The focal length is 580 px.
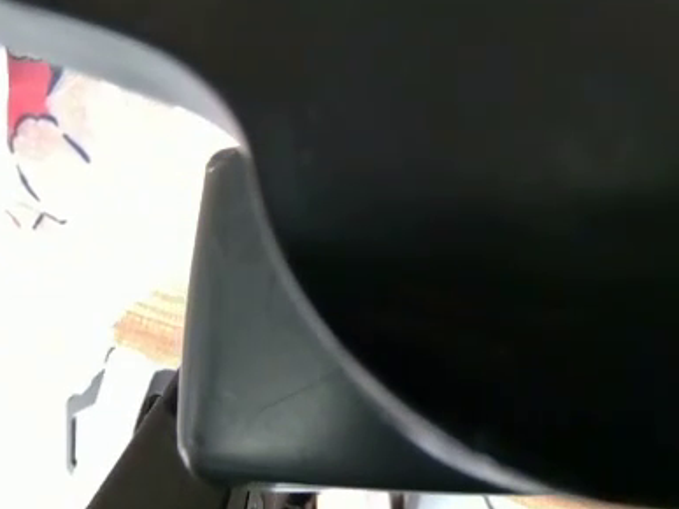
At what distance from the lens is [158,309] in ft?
0.992

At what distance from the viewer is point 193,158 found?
0.278m

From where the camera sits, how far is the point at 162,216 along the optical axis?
11.48 inches

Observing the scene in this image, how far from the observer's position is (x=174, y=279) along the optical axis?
298 mm

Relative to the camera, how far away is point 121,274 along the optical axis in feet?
0.994

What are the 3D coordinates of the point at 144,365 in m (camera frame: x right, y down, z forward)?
(-0.102, 0.059, 0.312)

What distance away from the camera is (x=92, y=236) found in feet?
0.989

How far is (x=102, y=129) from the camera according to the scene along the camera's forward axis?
0.939 ft

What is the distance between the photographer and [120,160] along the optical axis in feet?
0.946

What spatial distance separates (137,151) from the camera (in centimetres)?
28.5
